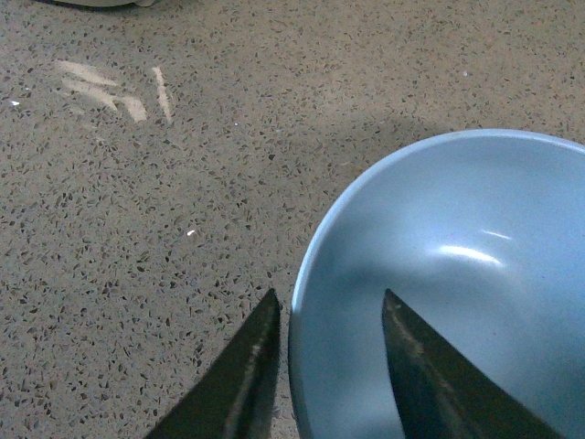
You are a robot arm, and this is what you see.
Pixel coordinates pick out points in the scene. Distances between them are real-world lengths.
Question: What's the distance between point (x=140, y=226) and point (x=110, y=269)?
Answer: ~2.1 cm.

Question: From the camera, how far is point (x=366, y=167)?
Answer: ~16.9 cm.

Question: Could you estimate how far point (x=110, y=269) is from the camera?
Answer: ~14.5 cm.

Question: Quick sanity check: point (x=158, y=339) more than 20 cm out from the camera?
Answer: No.

